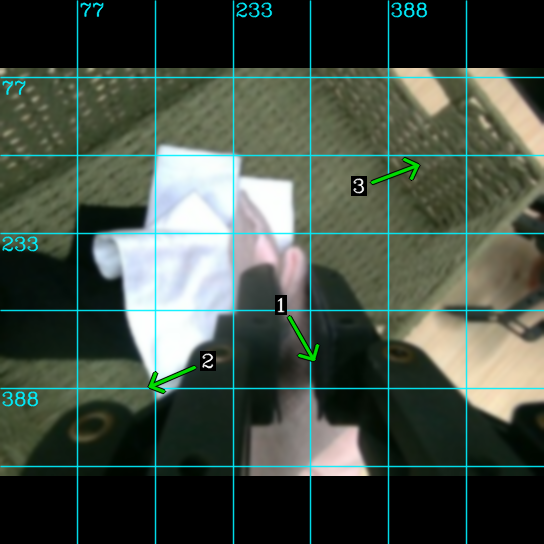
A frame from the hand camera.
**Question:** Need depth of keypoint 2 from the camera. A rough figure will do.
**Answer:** 28 cm

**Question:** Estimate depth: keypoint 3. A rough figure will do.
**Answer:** 34 cm

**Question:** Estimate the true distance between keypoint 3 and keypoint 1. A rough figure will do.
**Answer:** 29 cm

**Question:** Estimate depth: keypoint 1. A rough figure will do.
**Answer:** 9 cm

